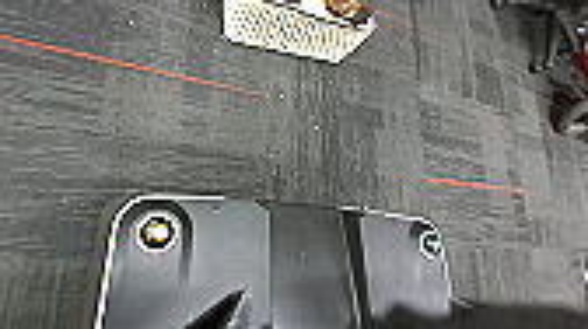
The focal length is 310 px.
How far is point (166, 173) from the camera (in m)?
0.718
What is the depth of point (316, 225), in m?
0.622
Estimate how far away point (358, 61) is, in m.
1.087
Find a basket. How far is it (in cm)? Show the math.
Location: (292, 29)
Edges: (225, 31), (372, 31)
Apparent size = 372 − 225 = 147 px
Physical size ≈ 40.5 cm
Depth = focal length × physical size / apparent size = 310 × 40.5 / 147 = 85.4 cm
